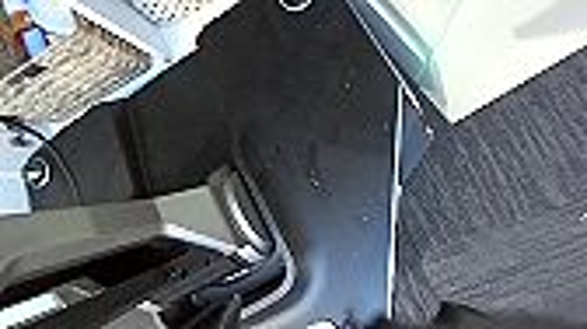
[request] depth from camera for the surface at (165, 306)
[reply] 16.1 inches
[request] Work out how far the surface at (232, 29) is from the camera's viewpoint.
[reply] 18.6 inches
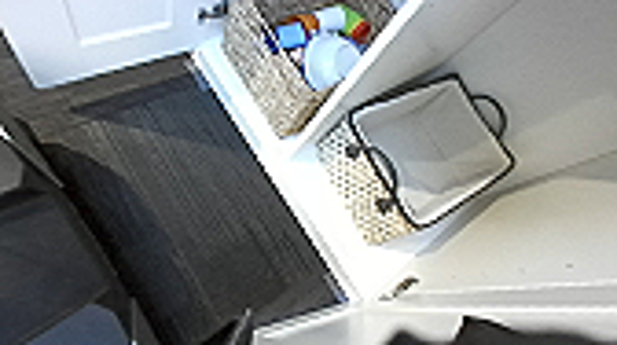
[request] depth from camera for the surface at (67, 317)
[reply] 16.1 inches
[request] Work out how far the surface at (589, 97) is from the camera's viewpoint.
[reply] 24.0 inches
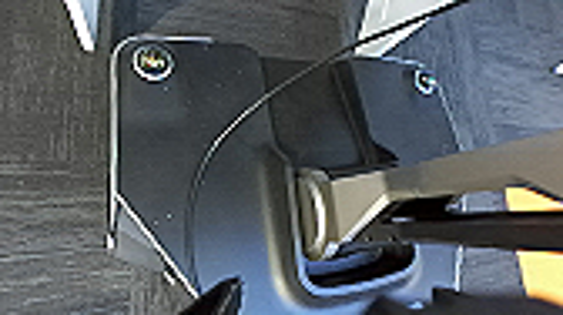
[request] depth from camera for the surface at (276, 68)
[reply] 22.6 inches
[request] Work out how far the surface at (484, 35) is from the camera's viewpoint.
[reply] 48.6 inches
